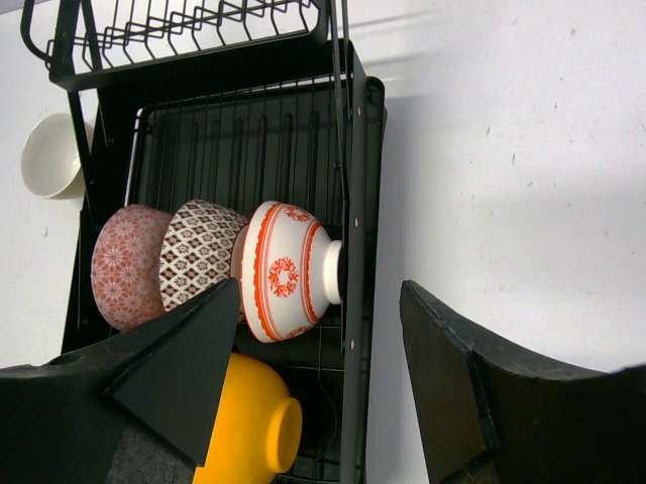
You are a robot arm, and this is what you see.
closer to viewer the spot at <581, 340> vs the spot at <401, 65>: the spot at <581, 340>
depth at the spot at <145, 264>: 319 millimeters
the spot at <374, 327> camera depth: 388 millimeters
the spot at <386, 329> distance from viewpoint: 385 millimeters
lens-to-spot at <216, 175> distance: 439 millimeters
